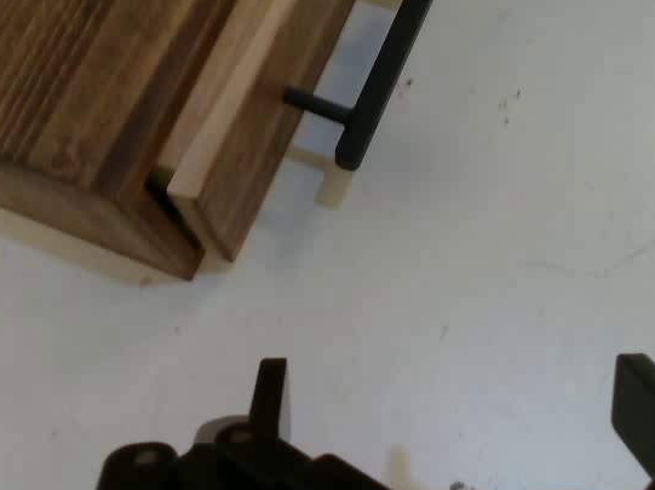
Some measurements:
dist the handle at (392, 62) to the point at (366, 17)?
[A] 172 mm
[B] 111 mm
B
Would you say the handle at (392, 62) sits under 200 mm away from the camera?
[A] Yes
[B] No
B
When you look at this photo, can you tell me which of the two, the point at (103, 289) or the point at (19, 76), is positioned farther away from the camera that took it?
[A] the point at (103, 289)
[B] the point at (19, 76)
A
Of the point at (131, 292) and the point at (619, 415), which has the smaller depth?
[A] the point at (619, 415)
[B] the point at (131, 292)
A
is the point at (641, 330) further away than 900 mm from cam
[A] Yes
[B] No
B
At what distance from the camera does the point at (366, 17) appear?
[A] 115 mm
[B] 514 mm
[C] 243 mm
B
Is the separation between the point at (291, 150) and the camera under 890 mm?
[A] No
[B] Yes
B
